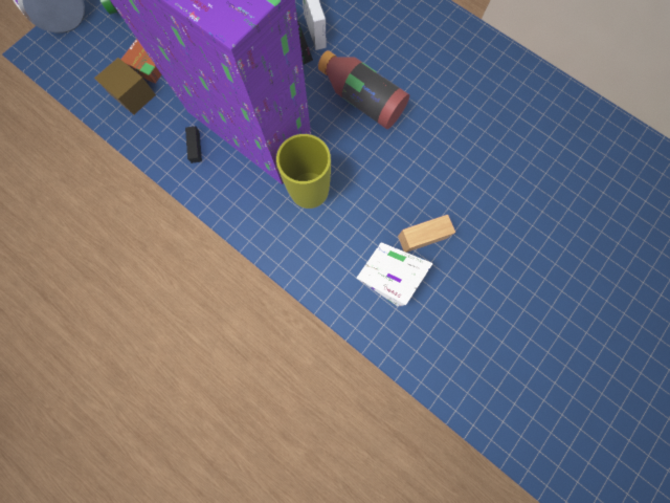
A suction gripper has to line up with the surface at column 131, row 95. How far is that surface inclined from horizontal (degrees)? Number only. 89
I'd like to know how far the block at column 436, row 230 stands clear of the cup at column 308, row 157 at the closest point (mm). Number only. 115
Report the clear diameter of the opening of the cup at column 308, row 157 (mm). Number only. 58
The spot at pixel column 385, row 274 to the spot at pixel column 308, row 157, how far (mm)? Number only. 189
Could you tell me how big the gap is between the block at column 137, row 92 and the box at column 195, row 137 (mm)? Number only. 86
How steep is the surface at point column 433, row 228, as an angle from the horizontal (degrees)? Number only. 0
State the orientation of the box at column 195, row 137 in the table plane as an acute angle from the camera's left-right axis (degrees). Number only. 81
